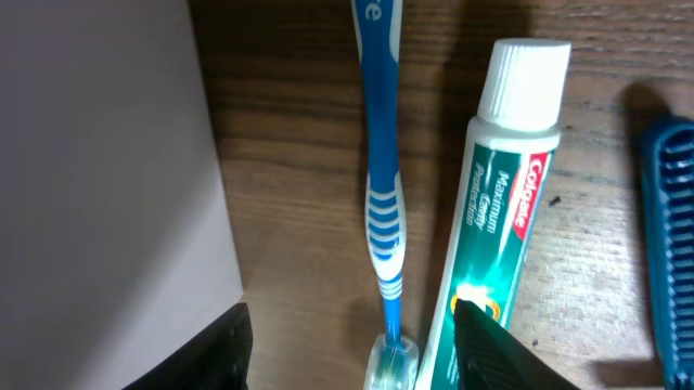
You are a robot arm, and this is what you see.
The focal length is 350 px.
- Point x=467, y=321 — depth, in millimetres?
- 83 millimetres.
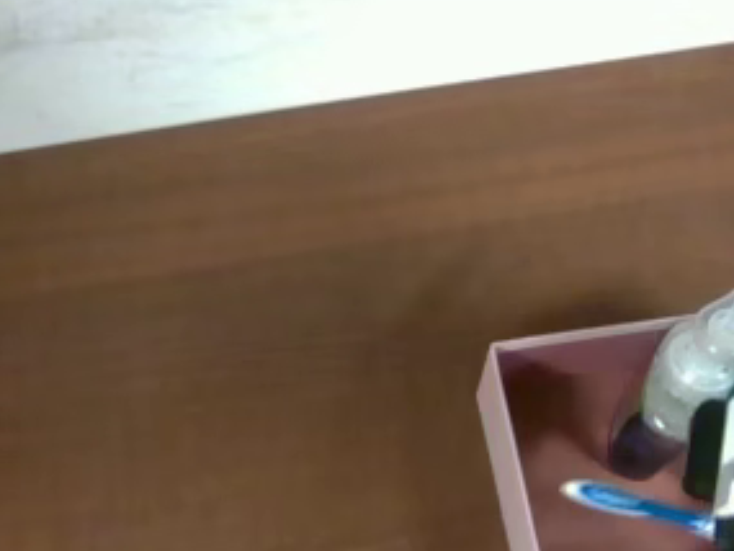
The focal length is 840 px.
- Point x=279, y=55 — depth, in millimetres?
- 700 millimetres.
